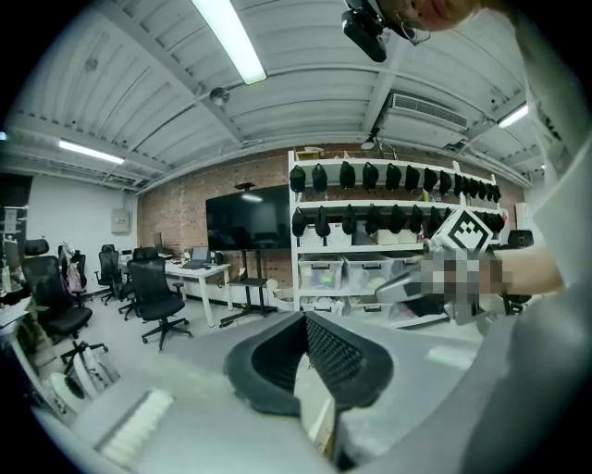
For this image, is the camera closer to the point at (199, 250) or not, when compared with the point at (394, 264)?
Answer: No.
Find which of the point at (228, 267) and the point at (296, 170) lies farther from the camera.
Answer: The point at (228, 267).
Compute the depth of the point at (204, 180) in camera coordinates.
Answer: Roughly 2.1 m.
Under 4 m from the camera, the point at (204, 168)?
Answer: Yes.
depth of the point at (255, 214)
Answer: Roughly 1.5 m.
